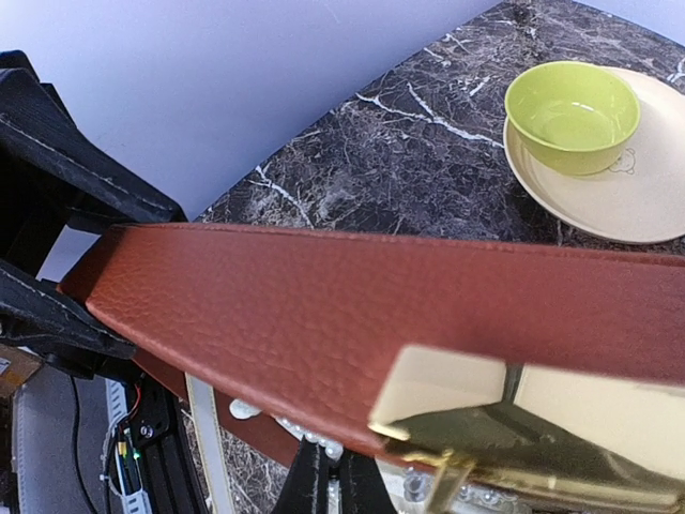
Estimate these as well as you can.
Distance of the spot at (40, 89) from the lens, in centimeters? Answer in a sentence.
Seen from the camera, the spot at (40, 89) lies at a depth of 7.6 cm.
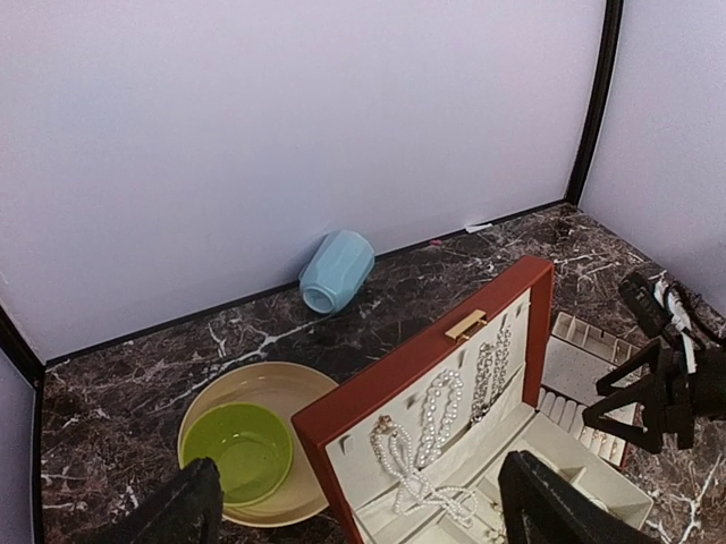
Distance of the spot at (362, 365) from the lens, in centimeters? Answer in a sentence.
Seen from the camera, the spot at (362, 365) lies at a depth of 48.3 cm.
